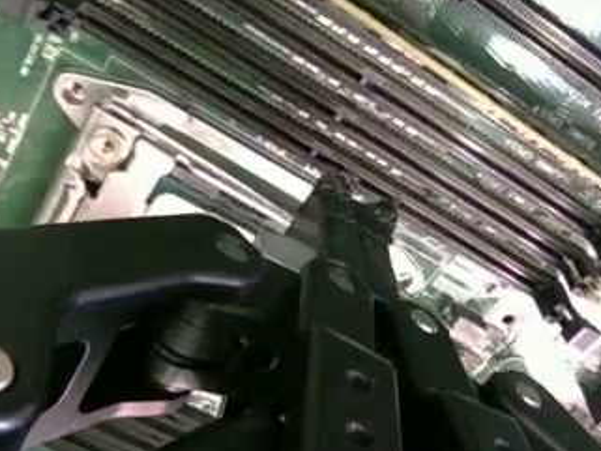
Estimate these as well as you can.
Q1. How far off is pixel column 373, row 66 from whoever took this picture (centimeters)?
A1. Pixel column 373, row 66 sits about 16.5cm away.

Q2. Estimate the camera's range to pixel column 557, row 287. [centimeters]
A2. 18.9cm, roughly.

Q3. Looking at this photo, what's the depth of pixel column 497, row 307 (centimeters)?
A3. Close to 20.0cm.

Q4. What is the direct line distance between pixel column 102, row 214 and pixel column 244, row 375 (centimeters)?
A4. About 8.5cm, straight-line.

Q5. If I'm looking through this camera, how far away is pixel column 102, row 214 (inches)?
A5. It's roughly 7.1in from the lens.

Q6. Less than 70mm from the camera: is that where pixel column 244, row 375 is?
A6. no

